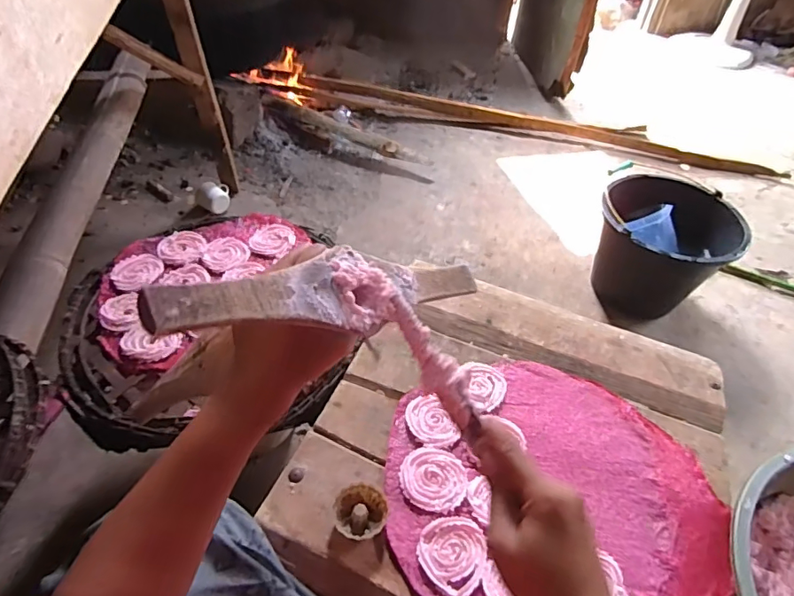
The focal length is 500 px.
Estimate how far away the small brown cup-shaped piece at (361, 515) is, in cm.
56.3
